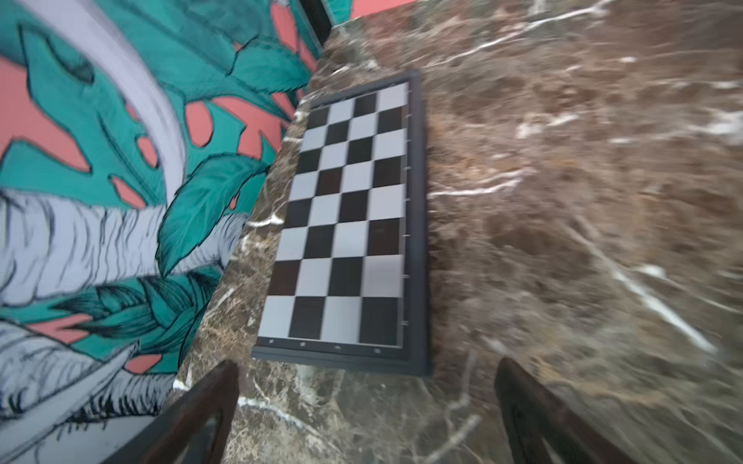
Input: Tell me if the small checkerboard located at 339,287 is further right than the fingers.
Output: No.
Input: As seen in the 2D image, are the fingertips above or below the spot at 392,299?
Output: Below.
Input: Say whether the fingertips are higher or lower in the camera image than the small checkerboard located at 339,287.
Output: Lower.
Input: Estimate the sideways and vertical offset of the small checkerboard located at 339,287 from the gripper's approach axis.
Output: Left 0.019m and down 0.035m.
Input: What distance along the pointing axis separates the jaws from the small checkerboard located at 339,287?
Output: 0.087m.
